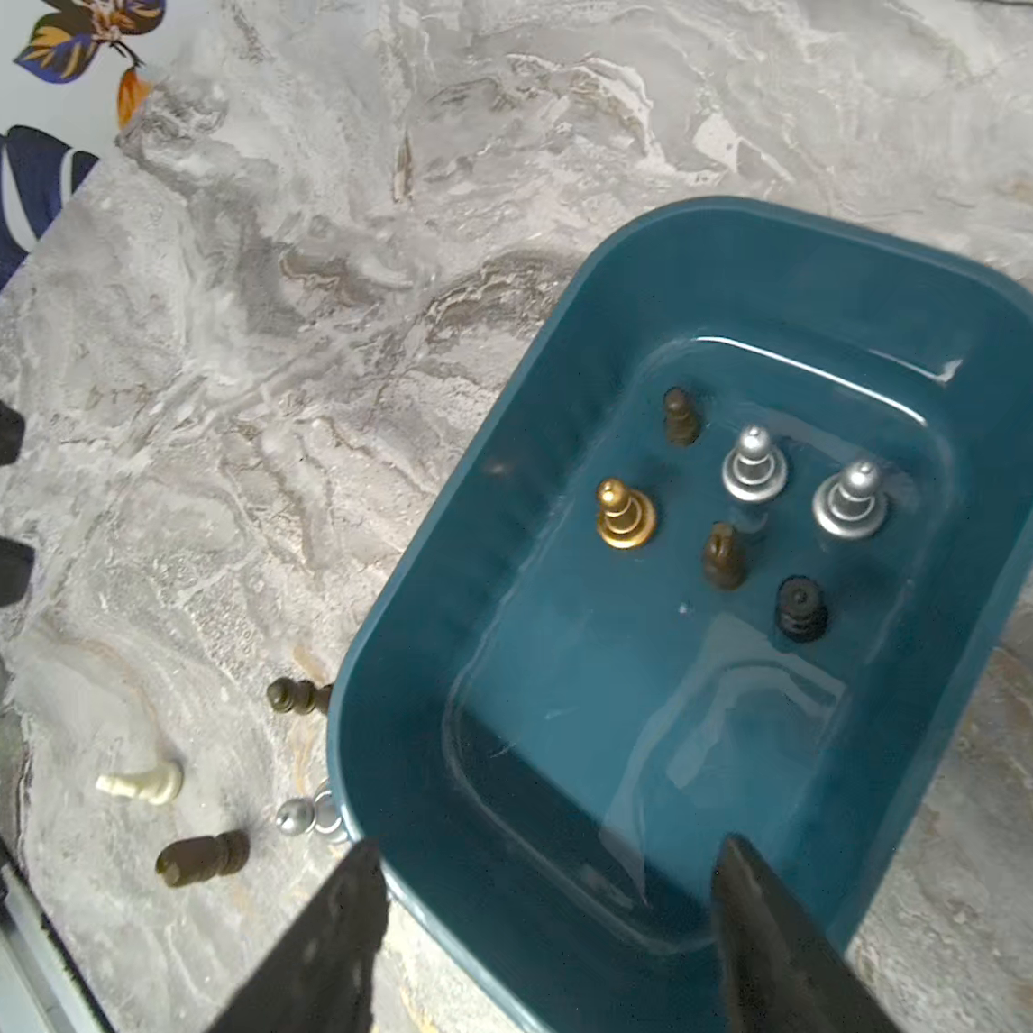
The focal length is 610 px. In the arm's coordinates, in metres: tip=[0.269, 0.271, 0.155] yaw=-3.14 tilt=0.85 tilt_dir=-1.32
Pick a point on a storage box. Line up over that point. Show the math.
Storage box: at (792, 270)
Going straight down, the gripper lands at: (658, 812)
Offset right in the image ≈ 0.063 m
Offset up in the image ≈ 0.175 m
Image right, in the arm's axes = (cos(yaw), sin(yaw)) = (cos(-3.14), sin(-3.14)) = (-1.000, -0.002)
Image up, in the arm's axes = (-sin(yaw), cos(yaw)) = (0.002, -1.000)
Move = offset right * image right + offset up * image up = 0.063 * (-1.000, -0.002) + 0.175 * (0.002, -1.000) = (-0.063, -0.175) m
Target = tip + move = (0.269, 0.271) + (-0.063, -0.175) = (0.206, 0.096) m
Length of the move = sqrt((-0.063)^2 + (-0.175)^2) = 0.186 m
Lined up before moving (within 0.02 m)? 0.186 >= 0.02, so no
